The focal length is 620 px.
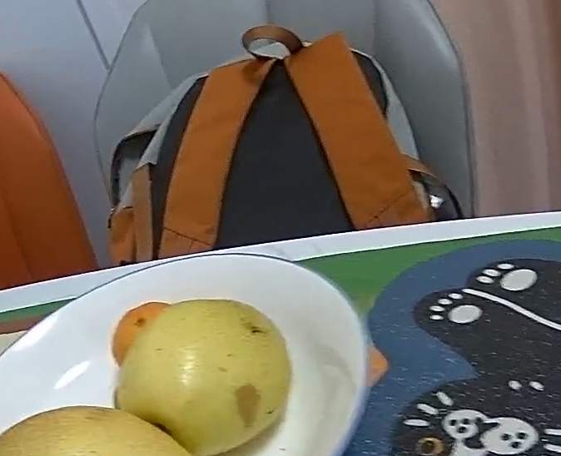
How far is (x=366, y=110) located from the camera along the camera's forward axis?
61.6cm

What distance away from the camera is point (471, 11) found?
130.9 cm

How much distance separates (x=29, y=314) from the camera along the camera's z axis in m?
0.438

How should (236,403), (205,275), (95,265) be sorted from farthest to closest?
(95,265)
(205,275)
(236,403)

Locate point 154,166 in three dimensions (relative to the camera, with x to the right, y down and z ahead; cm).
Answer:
(-14.4, -7.4, 71.2)

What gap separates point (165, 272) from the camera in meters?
0.341

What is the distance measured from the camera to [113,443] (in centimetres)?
18.8

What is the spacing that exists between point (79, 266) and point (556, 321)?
875mm

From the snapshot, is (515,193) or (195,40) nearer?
(195,40)

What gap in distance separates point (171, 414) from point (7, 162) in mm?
879

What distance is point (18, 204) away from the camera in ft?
3.251

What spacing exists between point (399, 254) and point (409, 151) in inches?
11.30

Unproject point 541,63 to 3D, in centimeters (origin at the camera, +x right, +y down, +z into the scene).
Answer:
(61.2, -40.7, 134.4)

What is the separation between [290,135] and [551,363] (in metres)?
0.433

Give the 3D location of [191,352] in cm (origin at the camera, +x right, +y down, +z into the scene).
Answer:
(-3.3, 4.6, 22.5)

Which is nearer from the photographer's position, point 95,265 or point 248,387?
point 248,387

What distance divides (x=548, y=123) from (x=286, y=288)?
1323 millimetres

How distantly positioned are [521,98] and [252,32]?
95.1 centimetres

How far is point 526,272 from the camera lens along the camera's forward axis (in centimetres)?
32.0

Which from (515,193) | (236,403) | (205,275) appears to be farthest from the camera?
(515,193)

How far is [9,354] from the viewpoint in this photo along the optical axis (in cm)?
31.3

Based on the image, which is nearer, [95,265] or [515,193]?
[95,265]

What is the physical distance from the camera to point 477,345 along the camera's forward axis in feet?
0.927
